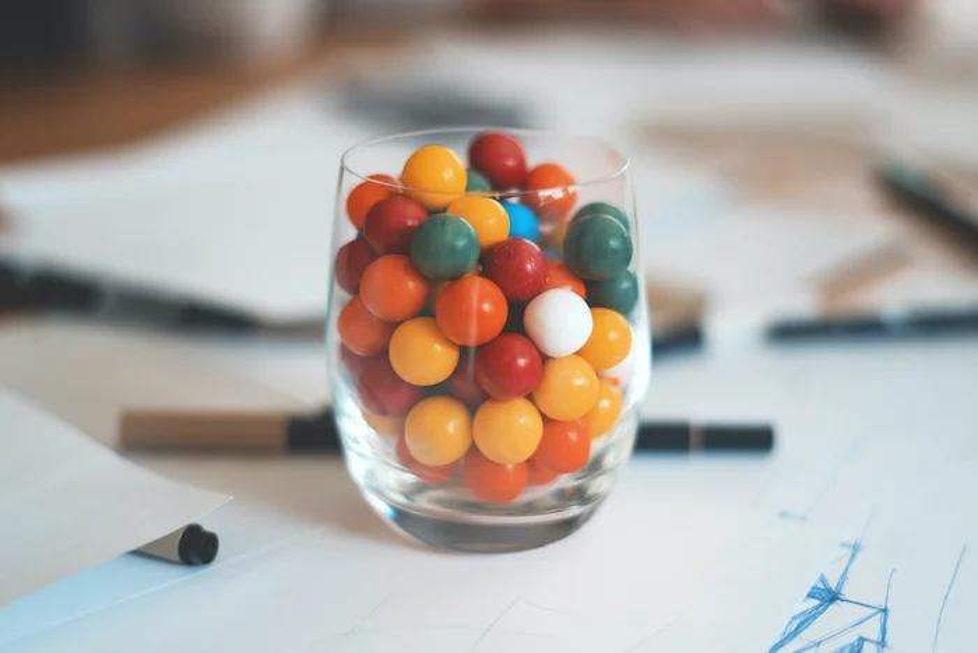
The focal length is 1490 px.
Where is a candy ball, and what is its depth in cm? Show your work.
Position in the image: (422, 353)
Endpoints: (397, 329), (447, 376)
Size in pixels = √((447 - 397)² + (376 - 329)²) = 69 px
True size ≈ 1.6 cm
Depth = focal length × true size / size in pixels = 1490 × 1.6 / 69 = 34.6 cm
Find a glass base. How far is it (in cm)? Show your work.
Position in the image: (481, 532)
Endpoints: (372, 506), (584, 523)
Size in pixels = √((584 - 372)² + (523 - 506)²) = 213 px
True size ≈ 5.4 cm
Depth = focal length × true size / size in pixels = 1490 × 5.4 / 213 = 37.8 cm
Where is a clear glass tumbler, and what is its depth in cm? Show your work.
Position in the image: (486, 330)
Endpoints: (482, 129), (486, 548)
Size in pixels = √((486 - 482)² + (548 - 129)²) = 419 px
True size ≈ 10.3 cm
Depth = focal length × true size / size in pixels = 1490 × 10.3 / 419 = 36.6 cm
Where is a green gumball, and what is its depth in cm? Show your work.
Position in the image: (444, 248)
Endpoints: (411, 248), (478, 246)
Size in pixels = √((478 - 411)² + (248 - 246)²) = 67 px
True size ≈ 1.6 cm
Depth = focal length × true size / size in pixels = 1490 × 1.6 / 67 = 35.6 cm
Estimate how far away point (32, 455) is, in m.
0.398
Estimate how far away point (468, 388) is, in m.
0.359
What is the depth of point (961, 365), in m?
0.504
